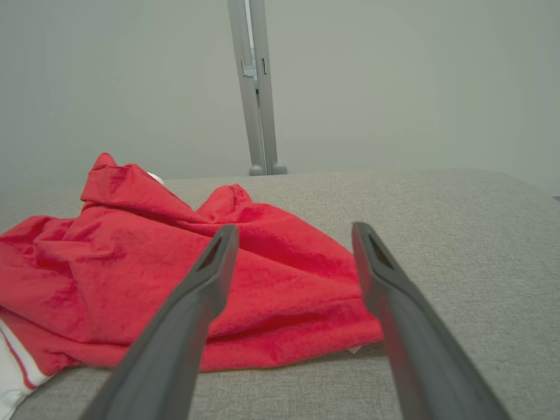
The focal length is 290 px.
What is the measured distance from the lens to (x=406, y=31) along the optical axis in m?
0.535

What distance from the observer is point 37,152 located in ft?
2.371

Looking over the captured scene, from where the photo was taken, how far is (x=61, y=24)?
56.5 cm

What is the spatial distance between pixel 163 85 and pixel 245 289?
1.857 ft

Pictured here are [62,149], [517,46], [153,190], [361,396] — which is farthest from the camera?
[62,149]

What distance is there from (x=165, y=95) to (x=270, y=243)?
1.740ft

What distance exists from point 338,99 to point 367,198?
0.334m

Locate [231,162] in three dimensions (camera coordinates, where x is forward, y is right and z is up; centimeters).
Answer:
(72.2, -12.2, 11.9)

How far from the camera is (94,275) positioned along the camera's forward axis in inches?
8.58

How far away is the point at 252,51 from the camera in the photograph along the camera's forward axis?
22.77 inches

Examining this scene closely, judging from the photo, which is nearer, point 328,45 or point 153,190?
point 153,190

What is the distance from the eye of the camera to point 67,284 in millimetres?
229

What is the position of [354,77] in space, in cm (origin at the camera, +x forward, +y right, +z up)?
(59.1, 15.7, 27.5)

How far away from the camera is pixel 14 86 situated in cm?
63.4

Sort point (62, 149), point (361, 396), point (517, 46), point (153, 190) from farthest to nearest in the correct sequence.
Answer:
point (62, 149), point (517, 46), point (153, 190), point (361, 396)

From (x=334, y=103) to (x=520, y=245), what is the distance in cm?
45.2

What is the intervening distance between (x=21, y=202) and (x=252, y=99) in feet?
1.491

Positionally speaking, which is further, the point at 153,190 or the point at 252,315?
the point at 153,190

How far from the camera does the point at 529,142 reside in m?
0.620

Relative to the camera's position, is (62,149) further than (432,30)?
Yes

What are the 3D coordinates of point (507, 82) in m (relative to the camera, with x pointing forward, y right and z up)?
(0.562, 0.464, 0.260)

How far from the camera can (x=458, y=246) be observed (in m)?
0.289

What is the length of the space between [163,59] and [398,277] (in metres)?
0.670
